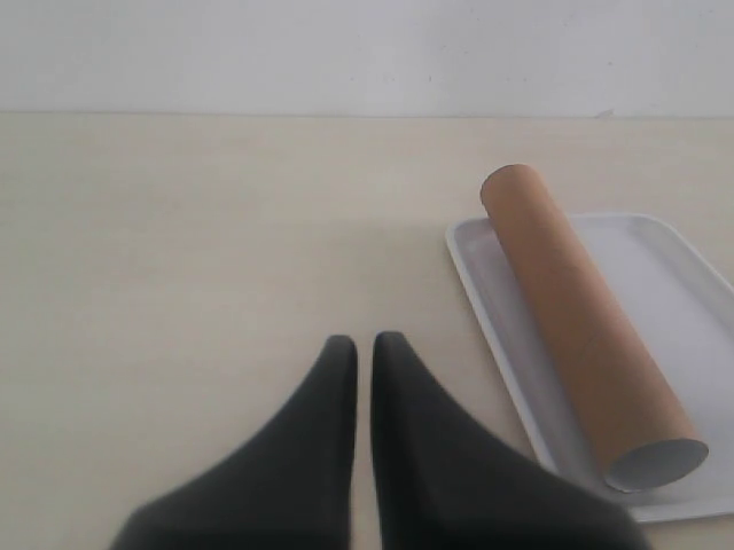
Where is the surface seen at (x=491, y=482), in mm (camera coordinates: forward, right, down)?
(63, 14, 26)

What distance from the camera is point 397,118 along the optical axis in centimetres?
67.0

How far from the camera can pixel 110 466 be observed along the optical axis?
292mm

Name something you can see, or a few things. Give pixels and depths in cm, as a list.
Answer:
- tray [677, 311]: 40.5 cm

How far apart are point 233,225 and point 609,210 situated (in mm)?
334

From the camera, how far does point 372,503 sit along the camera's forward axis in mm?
285

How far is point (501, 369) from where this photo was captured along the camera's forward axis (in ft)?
1.153

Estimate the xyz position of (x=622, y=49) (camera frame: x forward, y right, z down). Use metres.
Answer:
(0.637, 0.287, -0.223)

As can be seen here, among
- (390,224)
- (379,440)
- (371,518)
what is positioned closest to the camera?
(379,440)

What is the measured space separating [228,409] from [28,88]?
1.632 feet

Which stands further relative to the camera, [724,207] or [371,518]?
[724,207]

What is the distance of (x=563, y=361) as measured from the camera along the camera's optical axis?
1.064 feet

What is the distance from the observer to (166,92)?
0.635 metres

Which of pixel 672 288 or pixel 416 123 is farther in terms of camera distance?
pixel 416 123

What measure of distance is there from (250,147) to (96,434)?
356 mm

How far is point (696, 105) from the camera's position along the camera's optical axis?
684 millimetres

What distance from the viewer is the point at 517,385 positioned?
1.120ft

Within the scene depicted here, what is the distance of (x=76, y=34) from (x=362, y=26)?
0.976 ft
